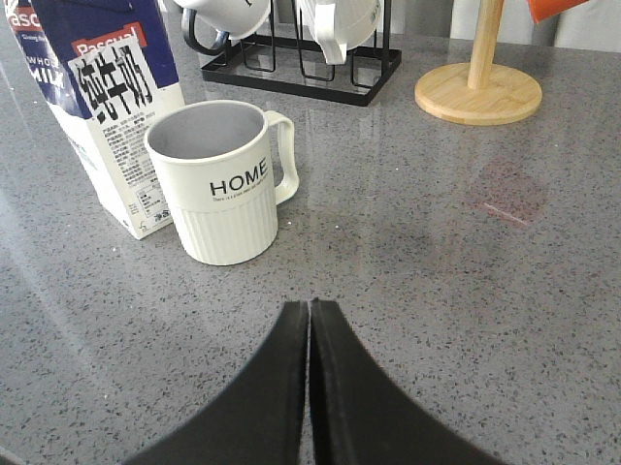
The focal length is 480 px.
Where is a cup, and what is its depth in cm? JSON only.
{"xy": [210, 147], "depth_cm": 38.0}
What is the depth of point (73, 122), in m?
0.342
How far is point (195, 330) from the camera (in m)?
0.313
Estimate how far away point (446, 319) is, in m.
0.306
